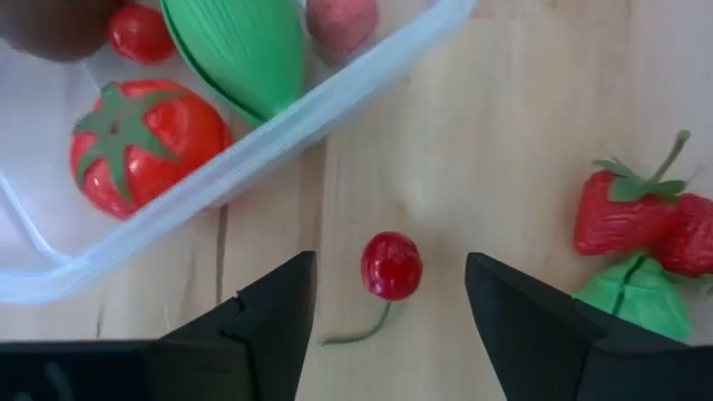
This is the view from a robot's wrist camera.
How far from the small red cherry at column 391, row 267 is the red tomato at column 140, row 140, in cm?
About 9.5 cm apart.
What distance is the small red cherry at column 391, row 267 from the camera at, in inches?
5.4 in.
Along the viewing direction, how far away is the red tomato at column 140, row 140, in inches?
Looks like 4.4 in.
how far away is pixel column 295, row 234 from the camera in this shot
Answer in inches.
Roughly 6.1 in from the viewpoint.
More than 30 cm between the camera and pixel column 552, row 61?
no
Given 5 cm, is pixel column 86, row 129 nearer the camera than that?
no
